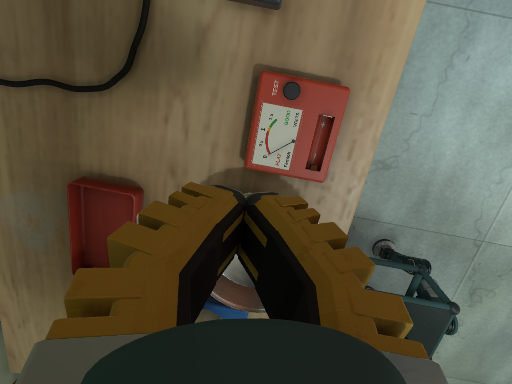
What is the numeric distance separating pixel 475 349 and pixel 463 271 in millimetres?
493

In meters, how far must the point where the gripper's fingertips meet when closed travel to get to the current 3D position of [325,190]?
0.219

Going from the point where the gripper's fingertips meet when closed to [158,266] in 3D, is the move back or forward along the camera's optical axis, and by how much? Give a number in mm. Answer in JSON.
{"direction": "back", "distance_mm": 45}

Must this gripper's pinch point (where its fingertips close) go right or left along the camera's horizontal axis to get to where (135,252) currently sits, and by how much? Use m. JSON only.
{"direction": "left", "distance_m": 0.026}

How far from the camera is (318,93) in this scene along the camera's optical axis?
26.3 cm

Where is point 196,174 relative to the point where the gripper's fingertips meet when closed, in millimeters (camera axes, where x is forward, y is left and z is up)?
(203, 61, 37)

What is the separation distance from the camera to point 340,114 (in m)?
0.268

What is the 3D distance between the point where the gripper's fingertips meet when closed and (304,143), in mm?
183

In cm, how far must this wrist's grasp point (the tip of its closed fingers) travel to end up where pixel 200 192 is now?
2.5

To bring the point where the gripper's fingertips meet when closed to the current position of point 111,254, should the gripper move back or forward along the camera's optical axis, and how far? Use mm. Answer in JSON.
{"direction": "back", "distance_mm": 38}

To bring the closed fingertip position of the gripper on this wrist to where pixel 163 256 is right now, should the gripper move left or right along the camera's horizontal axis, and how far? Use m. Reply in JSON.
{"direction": "left", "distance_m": 0.018}

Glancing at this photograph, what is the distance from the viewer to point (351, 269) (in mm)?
84

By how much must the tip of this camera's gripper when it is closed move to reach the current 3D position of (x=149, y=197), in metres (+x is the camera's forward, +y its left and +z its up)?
(0.216, 0.119, 0.010)

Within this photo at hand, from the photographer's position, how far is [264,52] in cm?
27.3

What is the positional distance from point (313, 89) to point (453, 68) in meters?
1.035

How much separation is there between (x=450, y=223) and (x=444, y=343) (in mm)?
681

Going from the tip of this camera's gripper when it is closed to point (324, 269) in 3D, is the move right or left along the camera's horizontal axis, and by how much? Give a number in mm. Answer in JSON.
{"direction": "right", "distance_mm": 26}

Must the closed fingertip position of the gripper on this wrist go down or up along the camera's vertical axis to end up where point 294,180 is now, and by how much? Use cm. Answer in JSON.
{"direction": "up", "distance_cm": 3.0}

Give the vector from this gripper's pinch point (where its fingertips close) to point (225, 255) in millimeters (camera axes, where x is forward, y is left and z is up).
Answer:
(-8, 5, -8)

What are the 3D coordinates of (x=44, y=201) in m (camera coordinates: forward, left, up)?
(0.342, 0.256, -0.011)
